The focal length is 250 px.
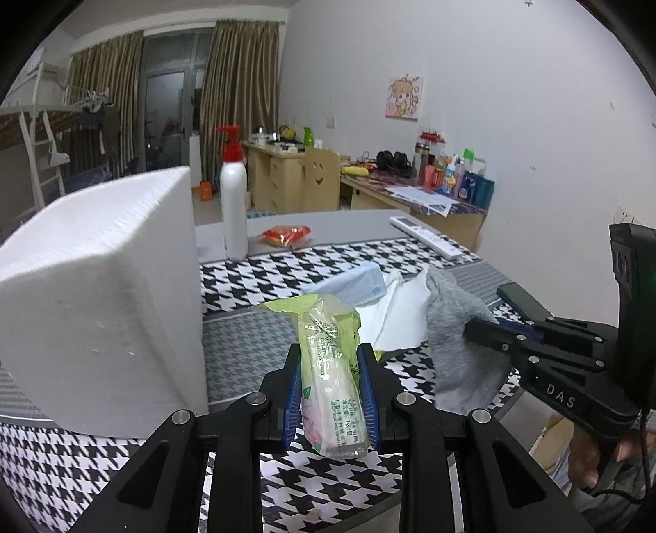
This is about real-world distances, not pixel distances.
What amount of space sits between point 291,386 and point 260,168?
2651 mm

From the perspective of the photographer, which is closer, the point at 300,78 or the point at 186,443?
the point at 186,443

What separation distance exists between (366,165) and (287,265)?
3.873ft

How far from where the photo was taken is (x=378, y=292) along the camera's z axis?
0.27 meters

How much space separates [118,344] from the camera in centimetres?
8.5

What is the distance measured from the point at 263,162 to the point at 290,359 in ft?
8.46

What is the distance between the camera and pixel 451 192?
3.477 feet

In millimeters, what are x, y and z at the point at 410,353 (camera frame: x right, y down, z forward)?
(87, 73, 257)

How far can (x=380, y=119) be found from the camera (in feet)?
4.80

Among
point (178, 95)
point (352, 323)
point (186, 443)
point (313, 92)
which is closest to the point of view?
point (186, 443)

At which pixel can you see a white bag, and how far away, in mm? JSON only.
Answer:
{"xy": [393, 311], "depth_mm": 250}

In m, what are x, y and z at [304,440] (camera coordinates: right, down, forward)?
(-0.020, 0.121, 0.170)

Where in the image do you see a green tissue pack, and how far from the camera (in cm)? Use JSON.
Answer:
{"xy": [328, 369], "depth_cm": 10.1}

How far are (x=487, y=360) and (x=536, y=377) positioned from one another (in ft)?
0.21

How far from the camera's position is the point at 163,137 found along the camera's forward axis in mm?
2582

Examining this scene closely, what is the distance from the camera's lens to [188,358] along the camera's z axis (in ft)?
0.47

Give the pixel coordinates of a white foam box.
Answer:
[102,295]

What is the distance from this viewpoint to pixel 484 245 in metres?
1.09

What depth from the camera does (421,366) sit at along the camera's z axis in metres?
0.24

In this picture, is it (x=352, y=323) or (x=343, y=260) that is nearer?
(x=352, y=323)
